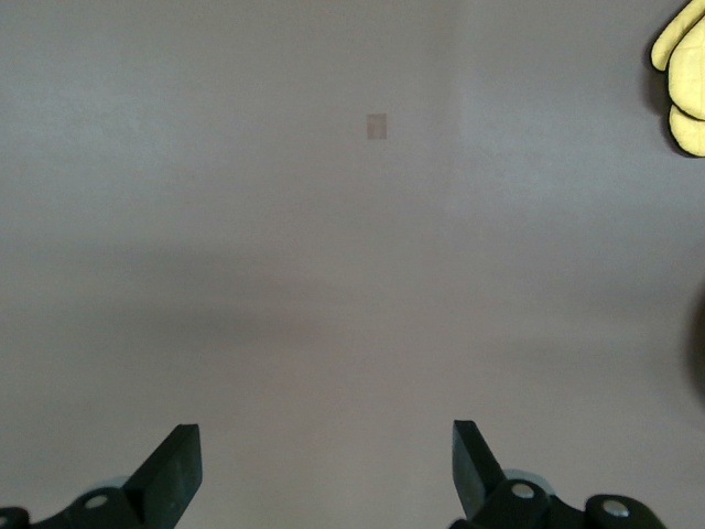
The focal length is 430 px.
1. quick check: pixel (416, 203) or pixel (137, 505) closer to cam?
pixel (137, 505)
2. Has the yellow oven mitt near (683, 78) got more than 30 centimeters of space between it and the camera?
Yes
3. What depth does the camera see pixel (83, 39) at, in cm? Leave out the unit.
50.0
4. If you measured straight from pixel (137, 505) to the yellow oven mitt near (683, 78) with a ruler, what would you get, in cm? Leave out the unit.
61.4
